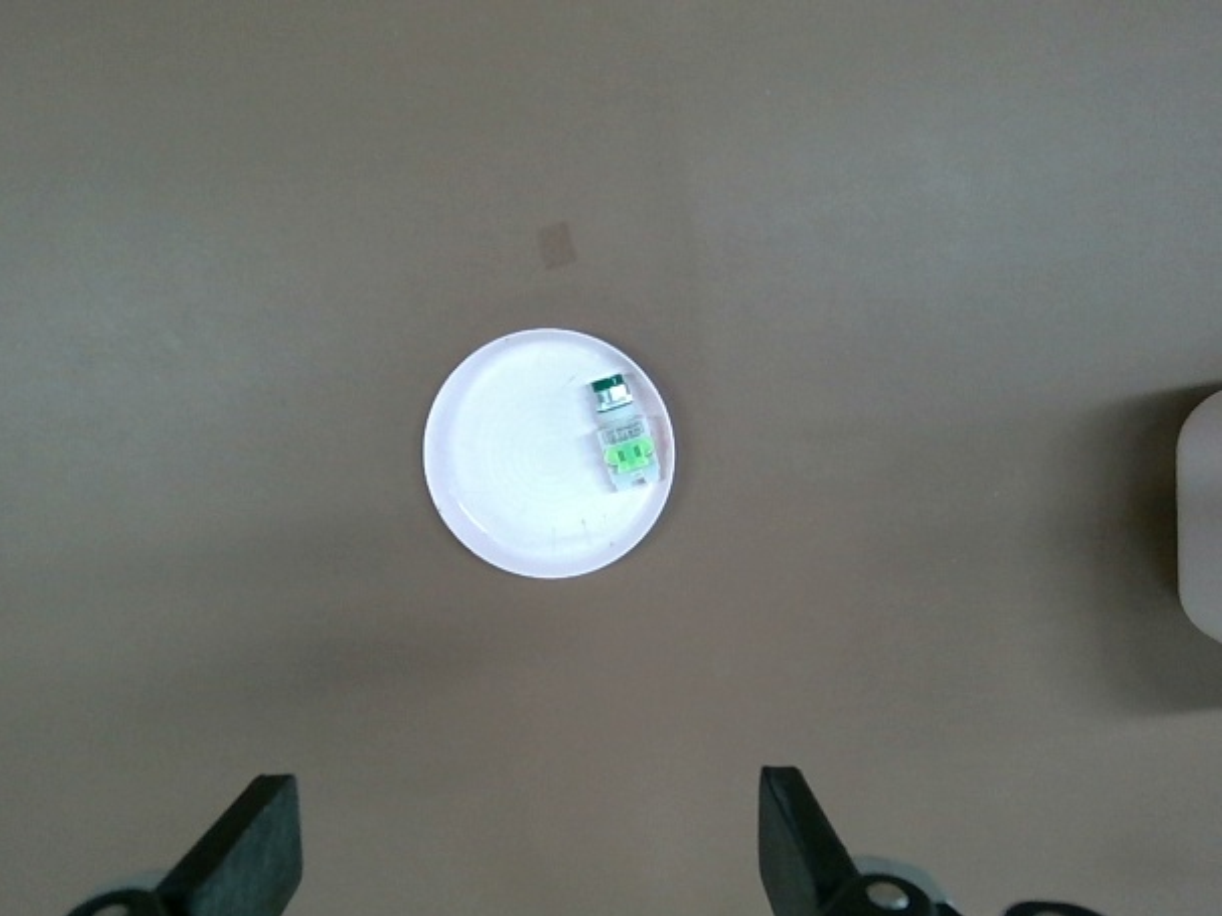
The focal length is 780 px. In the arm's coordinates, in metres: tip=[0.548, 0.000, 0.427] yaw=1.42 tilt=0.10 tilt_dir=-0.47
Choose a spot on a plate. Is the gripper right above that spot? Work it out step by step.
Plate: pixel (518, 482)
Where the gripper would land: (588, 471)
Error right in the picture: about -0.053 m
Error up in the picture: about -0.006 m
Picture right, in the arm's axes = (cos(yaw), sin(yaw)) = (cos(1.42), sin(1.42)) = (0.150, 0.989)
Picture up, in the arm's axes = (-sin(yaw), cos(yaw)) = (-0.989, 0.150)
Move = error right * picture right + error up * picture up = -0.053 * (0.150, 0.989) + (-0.006) * (-0.989, 0.150) = (-0.002, -0.053) m
New position = tip + move = (0.548, 0.000) + (-0.002, -0.053) = (0.546, -0.053) m
Distance to move = sqrt((-0.002)^2 + (-0.053)^2) = 0.053 m
Lined up (within 0.02 m)? 0.053 >= 0.02, so no
